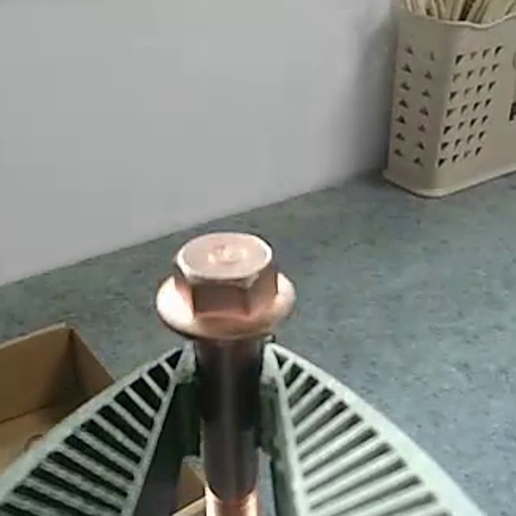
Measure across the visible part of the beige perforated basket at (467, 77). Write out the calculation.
Actual span ≈ 16.0 cm
Edges: (462, 188), (477, 25)
Span in pixels = √((477 − 462)² + (188 − 25)²) = 164 px
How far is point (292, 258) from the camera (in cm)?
58.6
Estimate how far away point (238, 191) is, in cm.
64.1
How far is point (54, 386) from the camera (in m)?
0.43
